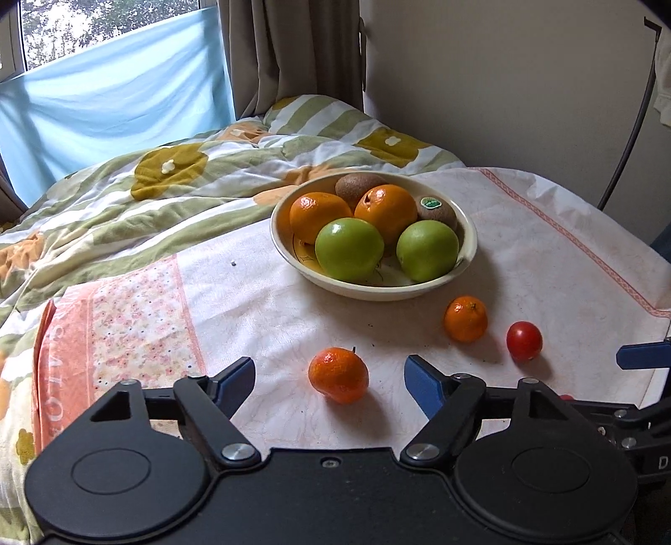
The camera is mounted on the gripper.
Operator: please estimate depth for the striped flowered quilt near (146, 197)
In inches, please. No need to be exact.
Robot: 29 inches
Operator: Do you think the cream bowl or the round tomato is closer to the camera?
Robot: the round tomato
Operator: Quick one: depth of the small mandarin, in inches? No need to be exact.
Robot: 7 inches
